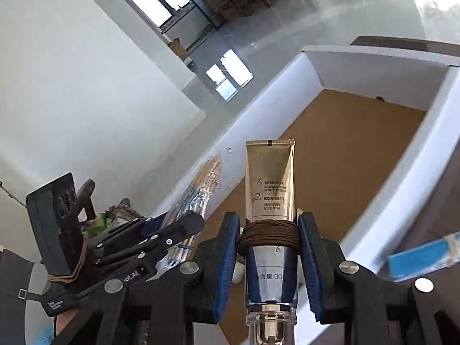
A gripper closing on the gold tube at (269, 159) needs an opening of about 24 millimetres.
